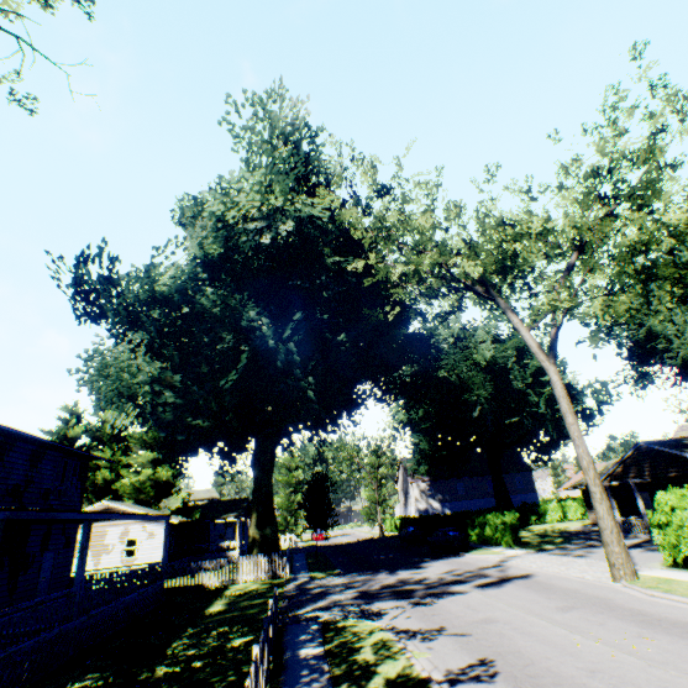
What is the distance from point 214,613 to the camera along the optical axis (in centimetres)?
1847

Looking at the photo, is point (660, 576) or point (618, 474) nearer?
point (660, 576)

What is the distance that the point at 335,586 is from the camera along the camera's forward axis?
21567 millimetres

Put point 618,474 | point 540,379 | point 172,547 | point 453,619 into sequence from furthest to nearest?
point 540,379, point 172,547, point 618,474, point 453,619

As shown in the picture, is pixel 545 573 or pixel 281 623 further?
pixel 545 573

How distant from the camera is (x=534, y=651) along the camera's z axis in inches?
380

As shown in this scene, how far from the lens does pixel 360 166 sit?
2072cm

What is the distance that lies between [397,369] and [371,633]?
96.0 ft

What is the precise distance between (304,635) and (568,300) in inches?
653

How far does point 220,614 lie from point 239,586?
8677 mm

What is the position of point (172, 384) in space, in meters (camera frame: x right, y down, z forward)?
(-12.92, 3.00, 30.19)

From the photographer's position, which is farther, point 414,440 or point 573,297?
point 414,440

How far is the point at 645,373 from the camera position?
40819 millimetres

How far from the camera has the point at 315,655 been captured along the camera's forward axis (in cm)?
1096

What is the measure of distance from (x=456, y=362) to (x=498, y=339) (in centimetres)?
871

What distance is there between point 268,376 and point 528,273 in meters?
18.8

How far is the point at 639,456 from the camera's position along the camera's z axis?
86.1ft

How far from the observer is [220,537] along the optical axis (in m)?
65.7

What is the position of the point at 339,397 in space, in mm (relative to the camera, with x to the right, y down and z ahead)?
(-311, 3547, 26985)

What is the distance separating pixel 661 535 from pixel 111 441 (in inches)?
2283

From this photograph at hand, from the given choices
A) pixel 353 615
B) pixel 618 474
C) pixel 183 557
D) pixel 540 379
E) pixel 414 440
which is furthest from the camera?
pixel 414 440

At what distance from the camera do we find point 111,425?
53.6 meters

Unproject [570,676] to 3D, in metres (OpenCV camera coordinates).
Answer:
(4.63, 6.77, 8.18)
